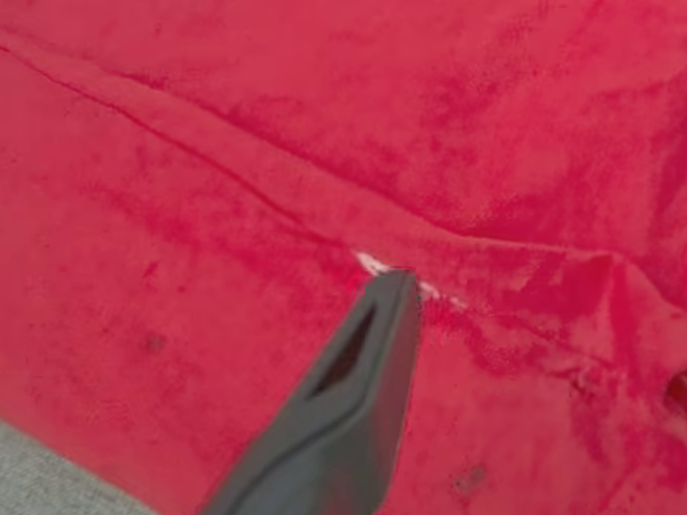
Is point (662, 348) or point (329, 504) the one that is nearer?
point (329, 504)

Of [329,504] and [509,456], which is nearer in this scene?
[329,504]

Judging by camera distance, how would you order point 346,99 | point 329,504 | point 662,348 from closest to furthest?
point 329,504 → point 662,348 → point 346,99

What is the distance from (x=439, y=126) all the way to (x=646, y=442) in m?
0.086

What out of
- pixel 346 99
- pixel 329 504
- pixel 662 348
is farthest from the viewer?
pixel 346 99

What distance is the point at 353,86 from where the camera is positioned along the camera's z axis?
0.635 feet

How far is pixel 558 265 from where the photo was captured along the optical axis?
157 mm

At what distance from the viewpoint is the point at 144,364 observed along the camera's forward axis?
0.599 feet

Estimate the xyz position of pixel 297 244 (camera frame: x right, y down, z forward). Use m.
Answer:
(-0.009, -0.003, 0.177)

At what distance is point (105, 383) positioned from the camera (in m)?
0.185

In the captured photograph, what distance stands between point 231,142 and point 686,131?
0.104m

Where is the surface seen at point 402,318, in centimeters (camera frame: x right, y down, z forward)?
(0.7, 0.8, 10.0)

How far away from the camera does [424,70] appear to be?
189 mm

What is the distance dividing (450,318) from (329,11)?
0.089 metres

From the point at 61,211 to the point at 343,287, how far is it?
2.82 inches

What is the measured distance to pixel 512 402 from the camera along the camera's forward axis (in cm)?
15.2

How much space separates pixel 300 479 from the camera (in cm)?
7.9

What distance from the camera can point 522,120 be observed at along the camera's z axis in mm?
176

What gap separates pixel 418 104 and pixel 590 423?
0.085 meters

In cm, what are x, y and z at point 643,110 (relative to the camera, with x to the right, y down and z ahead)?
(6.5, -3.3, 16.4)

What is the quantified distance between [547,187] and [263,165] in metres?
0.064

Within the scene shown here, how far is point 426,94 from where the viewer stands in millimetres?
186
